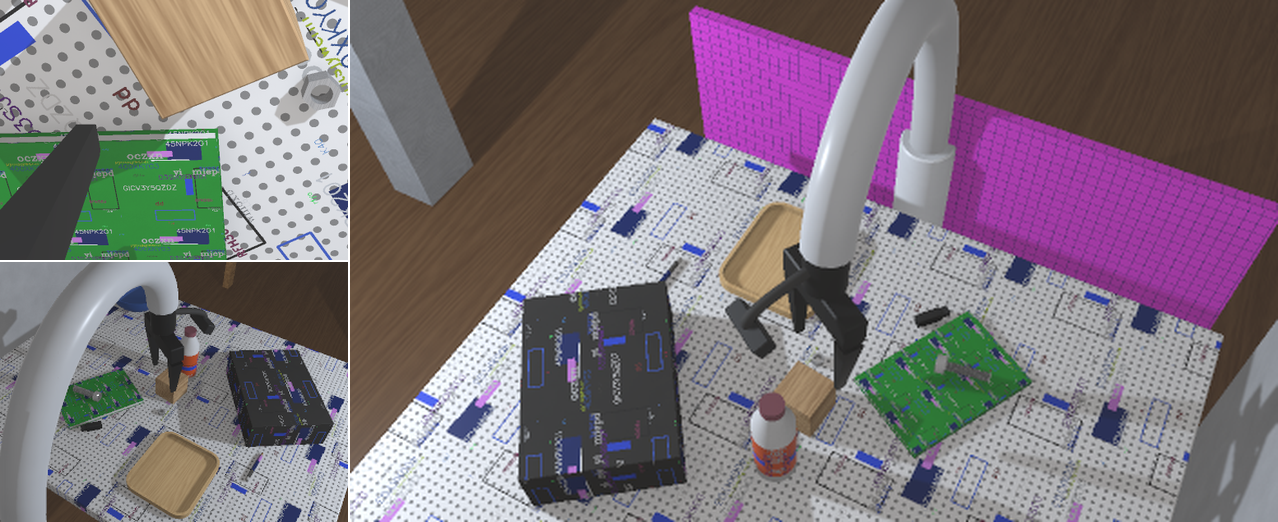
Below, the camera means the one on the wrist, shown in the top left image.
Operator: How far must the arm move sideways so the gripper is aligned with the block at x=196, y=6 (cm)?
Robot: 1.5 centimeters left
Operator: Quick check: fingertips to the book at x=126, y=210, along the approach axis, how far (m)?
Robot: 0.067 meters
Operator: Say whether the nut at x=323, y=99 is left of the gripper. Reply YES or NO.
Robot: NO
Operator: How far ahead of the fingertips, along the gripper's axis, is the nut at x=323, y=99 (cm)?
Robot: 7.3 centimeters
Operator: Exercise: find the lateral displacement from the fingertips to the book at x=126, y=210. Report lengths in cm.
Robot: 6.0 centimeters left
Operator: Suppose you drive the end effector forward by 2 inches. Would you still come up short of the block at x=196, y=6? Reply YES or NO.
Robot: NO
